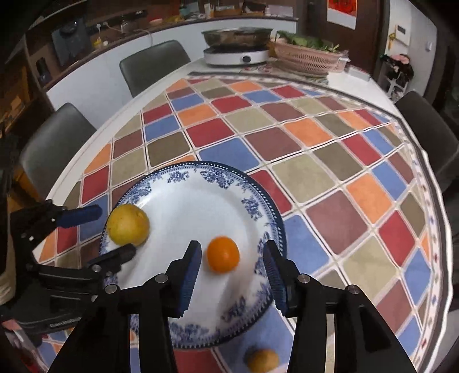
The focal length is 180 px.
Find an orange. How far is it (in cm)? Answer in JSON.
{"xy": [223, 254], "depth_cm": 14.8}
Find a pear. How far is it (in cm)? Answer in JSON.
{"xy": [128, 225], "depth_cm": 15.1}
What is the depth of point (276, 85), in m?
0.387
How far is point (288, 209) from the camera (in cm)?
19.7
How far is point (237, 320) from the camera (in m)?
0.128
